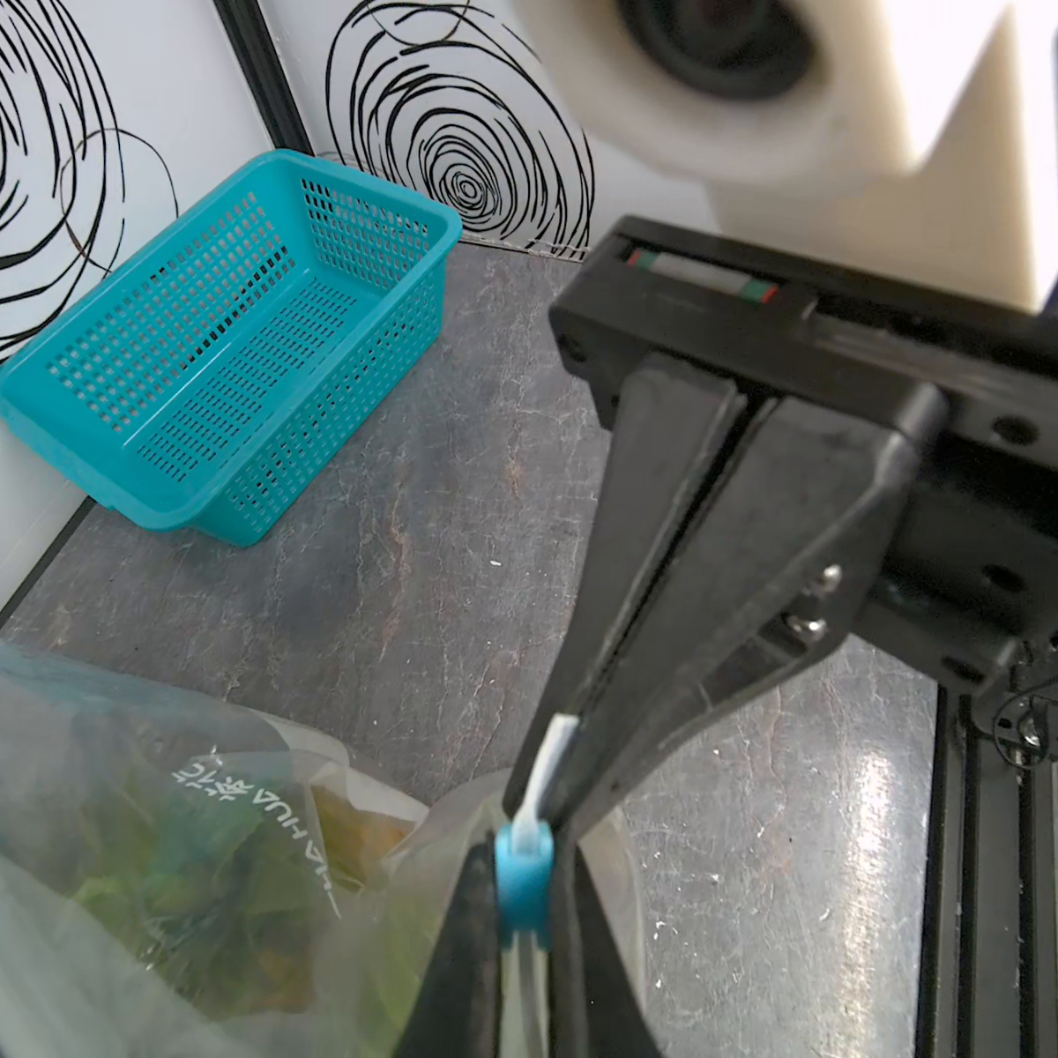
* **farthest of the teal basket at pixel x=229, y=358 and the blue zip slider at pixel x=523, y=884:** the teal basket
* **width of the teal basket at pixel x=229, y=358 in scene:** 0.25m
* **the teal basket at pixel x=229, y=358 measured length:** 0.36m
